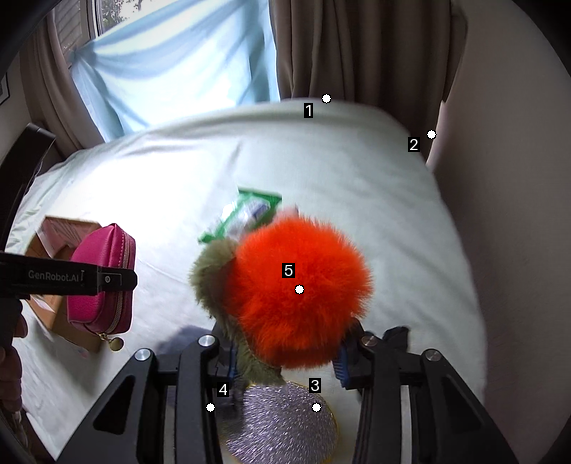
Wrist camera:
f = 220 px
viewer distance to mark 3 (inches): 6.0
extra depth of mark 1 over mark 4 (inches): 20.2
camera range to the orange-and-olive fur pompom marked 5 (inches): 2.7
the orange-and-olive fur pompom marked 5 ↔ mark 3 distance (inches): 6.1
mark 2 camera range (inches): 20.7
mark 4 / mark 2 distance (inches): 31.4
